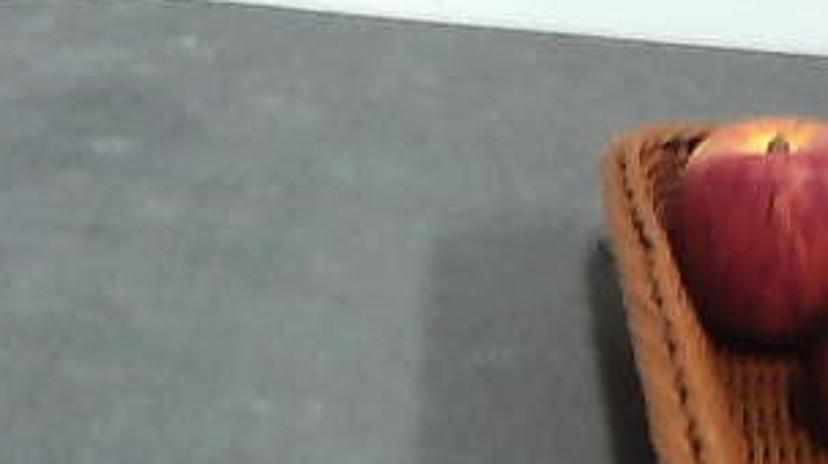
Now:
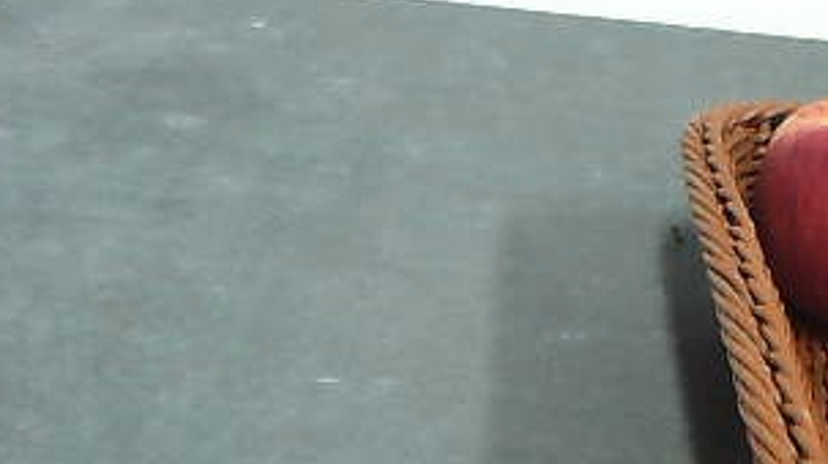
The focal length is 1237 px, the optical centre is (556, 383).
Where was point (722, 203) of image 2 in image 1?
[638, 229]
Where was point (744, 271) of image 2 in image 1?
[658, 297]
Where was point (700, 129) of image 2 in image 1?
[618, 154]
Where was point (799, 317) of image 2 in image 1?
[716, 336]
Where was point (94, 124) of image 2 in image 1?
[23, 150]
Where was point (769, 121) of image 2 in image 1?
[686, 143]
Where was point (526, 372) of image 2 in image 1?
[454, 393]
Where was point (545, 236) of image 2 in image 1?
[474, 255]
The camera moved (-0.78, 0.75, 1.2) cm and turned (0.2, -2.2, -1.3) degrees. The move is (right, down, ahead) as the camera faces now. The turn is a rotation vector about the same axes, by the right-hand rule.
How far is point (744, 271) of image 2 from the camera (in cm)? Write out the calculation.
In image 1: (658, 297)
Lens distortion: small
With the camera's turn undone = (658, 297) rotated by (-0.2, 2.2, 1.3) degrees = (708, 304)
Shift in x = 708 - 744 = -36 px
Pixels from centre = 708 - 556 = 152 px
Depth = (focal length * move right - pixels from centre * move ahead) / shift = (1237 * (-0.78) - 152 * 1.2) / (-36) = (-964.86 - 182.4) / (-36) = -1147.26 / (-36) = 31.9 cm
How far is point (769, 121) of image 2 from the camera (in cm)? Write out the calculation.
In image 1: (686, 143)
Lens distortion: small
With the camera's turn undone = (686, 143) rotated by (-0.2, 2.2, 1.3) degrees = (740, 150)
Shift in x = 740 - 769 = -29 px
Pixels from centre = 740 - 556 = 184 px
Depth = (focal length * move right - pixels from centre * move ahead) / shift = (1237 * (-0.78) - 184 * 1.2) / (-29) = (-964.86 - 220.8) / (-29) = -1185.66 / (-29) = 40.9 cm
